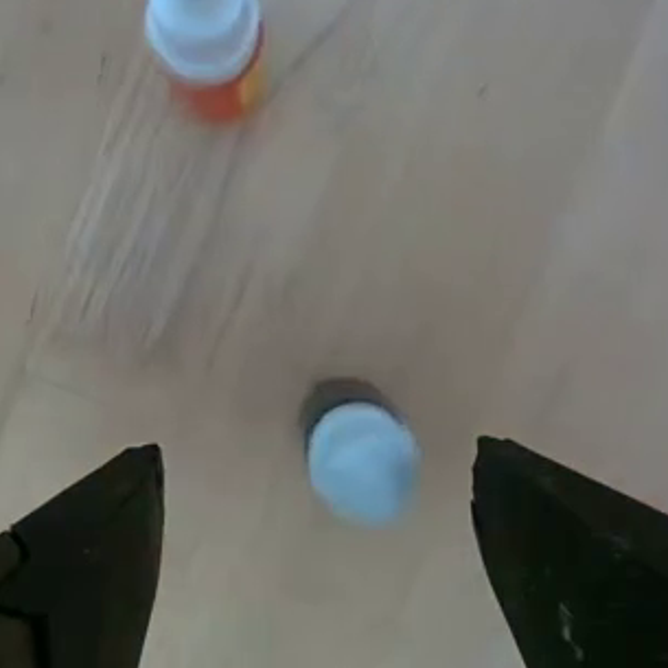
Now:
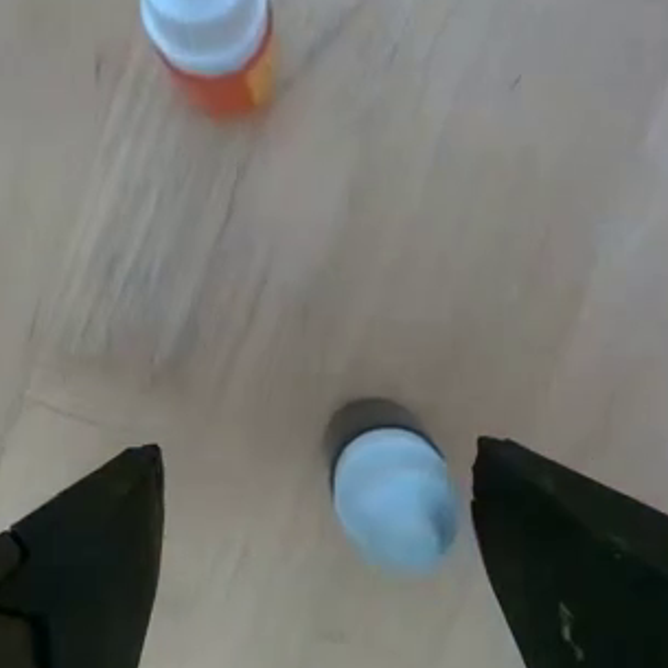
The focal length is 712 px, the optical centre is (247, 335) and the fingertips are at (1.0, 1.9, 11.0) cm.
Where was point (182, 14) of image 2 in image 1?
[183, 31]
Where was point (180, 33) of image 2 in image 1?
[180, 48]
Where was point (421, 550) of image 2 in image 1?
[385, 503]
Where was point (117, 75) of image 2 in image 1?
[116, 76]
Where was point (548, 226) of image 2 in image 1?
[505, 224]
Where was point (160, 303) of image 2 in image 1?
[153, 287]
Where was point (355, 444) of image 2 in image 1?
[328, 416]
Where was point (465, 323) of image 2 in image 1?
[427, 309]
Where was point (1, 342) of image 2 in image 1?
[4, 324]
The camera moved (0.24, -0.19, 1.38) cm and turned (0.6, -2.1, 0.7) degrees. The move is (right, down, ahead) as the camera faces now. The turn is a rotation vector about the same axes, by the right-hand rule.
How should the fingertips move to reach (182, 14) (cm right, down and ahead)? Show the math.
Match in image 1: (183, 31)
Lens distortion: small
With the camera's turn undone = (183, 31) rotated by (-0.6, 2.1, -0.7) degrees = (206, 41)
Shift in y = 41 - 14 = 27 px
Pixels from centre = 41 - 335 = -294 px
Depth = (focal length × move down - pixels from centre × move ahead) / shift = (712 × (-0.19) - (-294) × 1.38) / 27 = (-135.28 - (-405.72)) / 27 = 270.44 / 27 = 10.0 cm
Right of the camera = (x - centre x) × depth / focal length = (182 - 247) × 10.0 / 712 = -0.9 cm
Down from the camera = (y - centre y) × depth / focal length = (14 - 335) × 10.0 / 712 = -4.5 cm
Offset = (right, down, depth) - fingertips = (-0.9, -4.5, 10.0) - (1.0, 1.9, 11.0) = (-1.9, -6.4, -1.0) cm
Between the fingers? no
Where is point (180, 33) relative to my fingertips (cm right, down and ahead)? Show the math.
Match in image 1: (180, 48)
Lens distortion: small
With the camera's turn undone = (180, 48) rotated by (-0.6, 2.1, -0.7) degrees = (203, 58)
Shift in y = 58 - 33 = 25 px
Pixels from centre = 58 - 335 = -277 px
Depth = (focal length × move down - pixels from centre × move ahead) / shift = (712 × (-0.19) - (-277) × 1.38) / 25 = (-135.28 - (-382.26)) / 25 = 246.98 / 25 = 9.9 cm
Right of the camera = (x - centre x) × depth / focal length = (180 - 247) × 9.9 / 712 = -0.9 cm
Down from the camera = (y - centre y) × depth / focal length = (33 - 335) × 9.9 / 712 = -4.2 cm
Offset = (right, down, depth) - fingertips = (-0.9, -4.2, 9.9) - (1.0, 1.9, 11.0) = (-1.9, -6.1, -1.1) cm
Between the fingers? no
